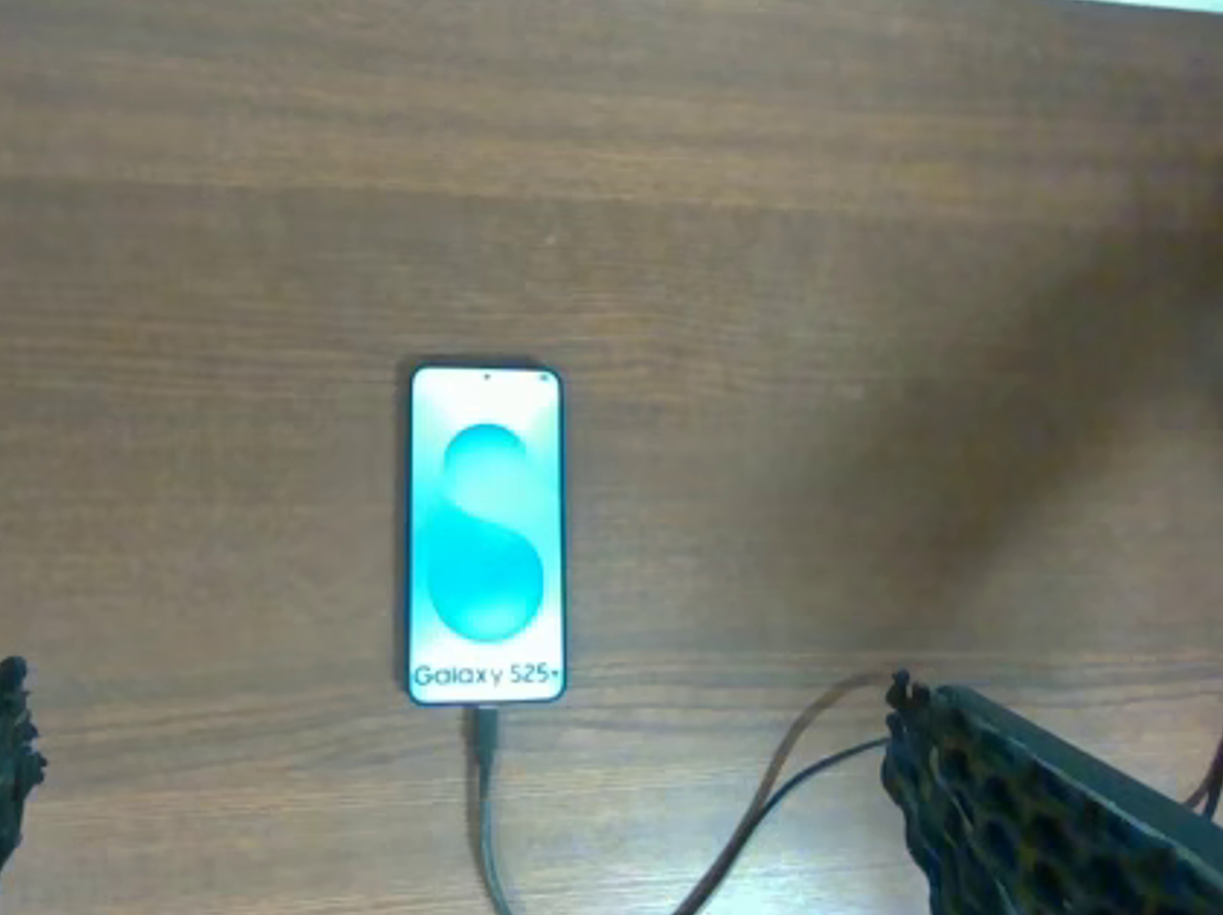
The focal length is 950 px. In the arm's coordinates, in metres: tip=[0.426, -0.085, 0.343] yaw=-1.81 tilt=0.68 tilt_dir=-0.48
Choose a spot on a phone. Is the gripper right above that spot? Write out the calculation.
Phone: pixel (486, 556)
Going straight down, the gripper lands at: (330, 617)
Error right in the image ≈ 0.071 m
Error up in the image ≈ 0.029 m
Image right, in the arm's axes = (cos(yaw), sin(yaw)) = (cos(-1.81), sin(-1.81)) = (-0.237, -0.972)
Image up, in the arm's axes = (-sin(yaw), cos(yaw)) = (0.972, -0.237)
Move = error right * image right + error up * image up = 0.071 * (-0.237, -0.972) + 0.029 * (0.972, -0.237) = (0.011, -0.076) m
Target = tip + move = (0.426, -0.085) + (0.011, -0.076) = (0.437, -0.161) m
Distance to move = sqrt(0.011^2 + (-0.076)^2) = 0.077 m
Lined up (within 0.02 m)? 0.077 >= 0.02, so no
